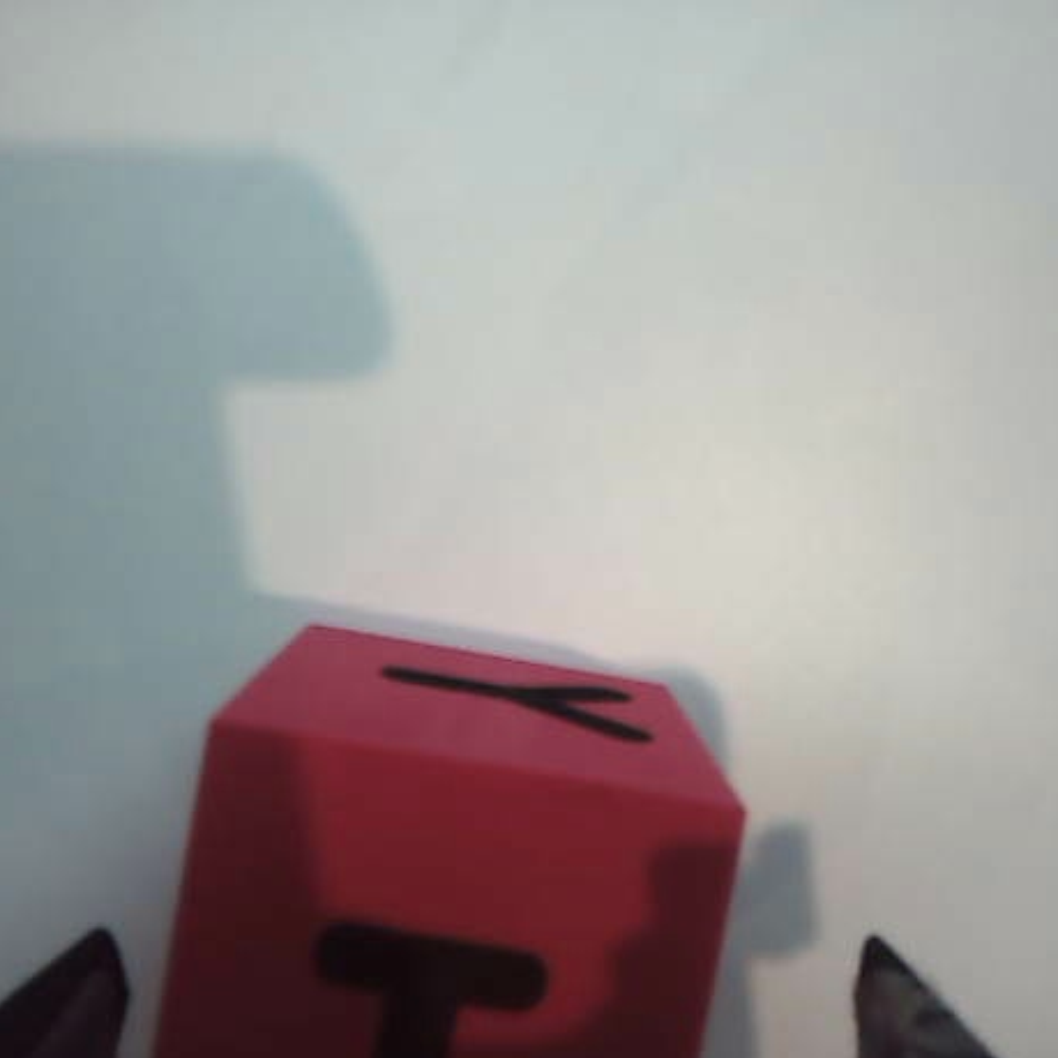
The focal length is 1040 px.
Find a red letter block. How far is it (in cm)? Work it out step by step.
Position in the image: (462, 858)
Endpoints: (187, 857), (717, 947)
Span in pixels = √((717 − 187)² + (947 − 857)²) = 538 px
True span ≈ 4.9 cm
Distance = focal length × true span / span in pixels = 1040 × 4.9 / 538 = 9.5 cm
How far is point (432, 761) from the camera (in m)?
0.094
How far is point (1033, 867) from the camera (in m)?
0.158
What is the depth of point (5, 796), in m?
0.146
